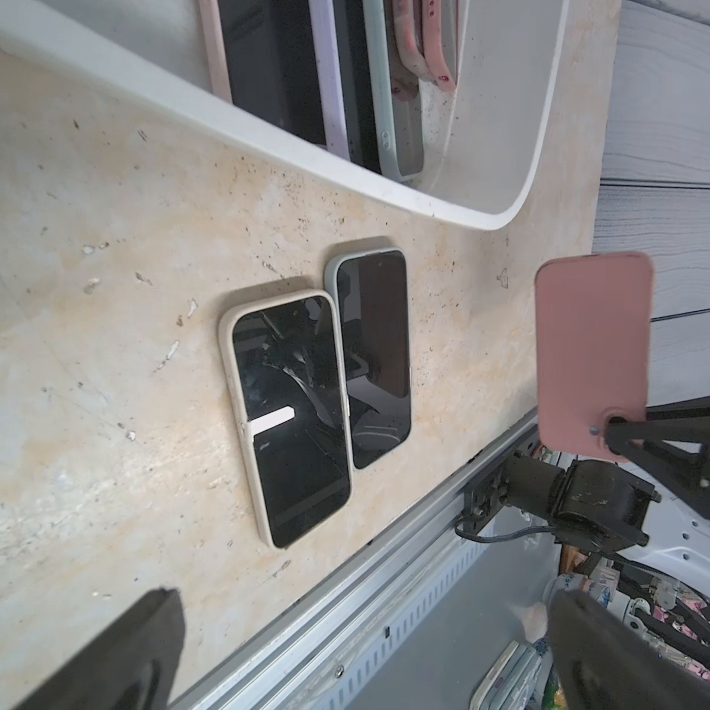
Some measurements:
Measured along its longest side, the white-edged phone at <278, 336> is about 14.6cm.
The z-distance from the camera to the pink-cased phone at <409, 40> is 21.2cm.
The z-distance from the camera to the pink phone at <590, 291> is 27.6cm.
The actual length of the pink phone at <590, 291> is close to 14.3cm.
